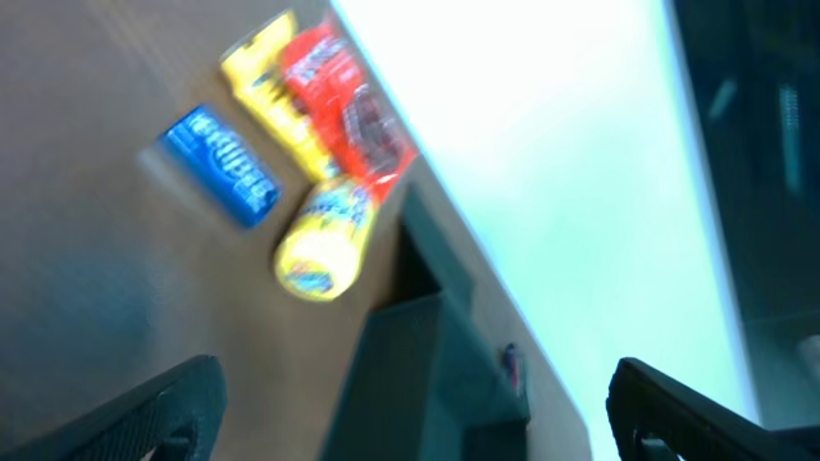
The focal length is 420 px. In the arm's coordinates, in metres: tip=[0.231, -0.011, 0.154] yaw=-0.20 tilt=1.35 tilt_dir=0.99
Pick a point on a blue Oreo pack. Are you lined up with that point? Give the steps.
Blue Oreo pack: at (203, 141)
Spot straight below the gripper: (44, 451)
Error right in the image ≈ -0.008 m (as if seen from straight overhead; perspective puts the point's pixel right of the landing spot)
Error up in the image ≈ 0.166 m
Image right, in the arm's axes = (cos(yaw), sin(yaw)) = (cos(-0.20), sin(-0.20)) = (0.980, -0.199)
Image up, in the arm's axes = (-sin(yaw), cos(yaw)) = (0.199, 0.980)
Move = error right × image right + error up × image up = -0.008 × (0.980, -0.199) + 0.166 × (0.199, 0.980) = (0.025, 0.164) m
New position = tip + move = (0.231, -0.011) + (0.025, 0.164) = (0.256, 0.153) m
Distance to move = √(0.025² + 0.164²) = 0.166 m
Lined up (within 0.02 m)? 0.166 ≥ 0.02, so no
